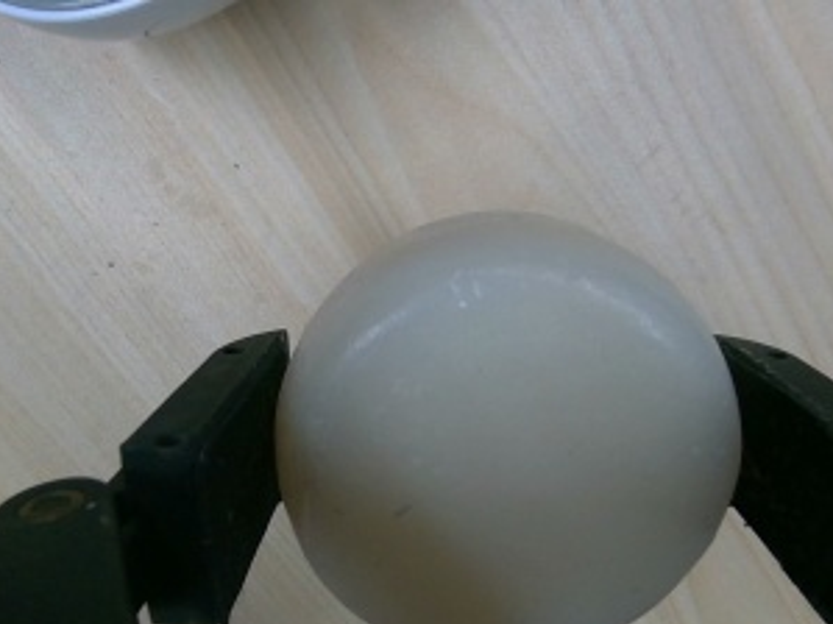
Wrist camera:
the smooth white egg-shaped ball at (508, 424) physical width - 6.3 centimetres.
